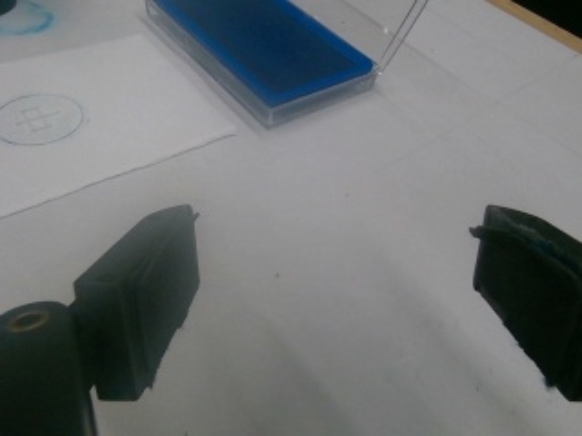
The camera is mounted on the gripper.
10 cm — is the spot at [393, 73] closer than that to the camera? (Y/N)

N.

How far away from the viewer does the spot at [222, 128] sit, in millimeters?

I'd say 210 mm.

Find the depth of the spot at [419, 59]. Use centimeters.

Somewhere near 29.2 cm.

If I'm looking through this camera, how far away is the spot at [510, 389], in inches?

Around 5.7 in.

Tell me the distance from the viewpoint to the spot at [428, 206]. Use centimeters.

The depth is 19.8 cm.

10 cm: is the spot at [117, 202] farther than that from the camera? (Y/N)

Y.

